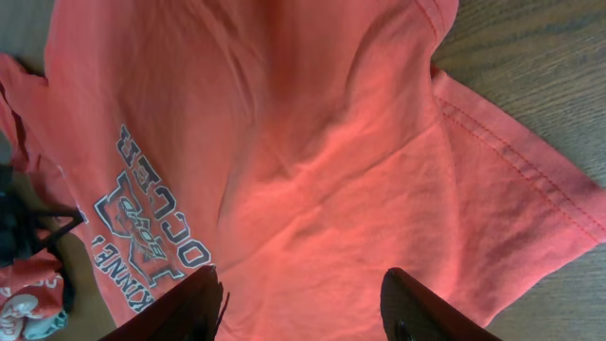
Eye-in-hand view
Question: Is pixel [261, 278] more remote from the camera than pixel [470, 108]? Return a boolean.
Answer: true

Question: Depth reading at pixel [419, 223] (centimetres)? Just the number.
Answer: 20.6

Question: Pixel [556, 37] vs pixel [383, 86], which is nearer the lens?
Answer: pixel [556, 37]

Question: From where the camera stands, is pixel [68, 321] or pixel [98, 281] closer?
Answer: pixel [98, 281]

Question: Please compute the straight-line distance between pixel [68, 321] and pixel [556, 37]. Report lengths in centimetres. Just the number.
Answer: 92.5

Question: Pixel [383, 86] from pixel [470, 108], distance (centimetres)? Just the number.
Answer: 5.2

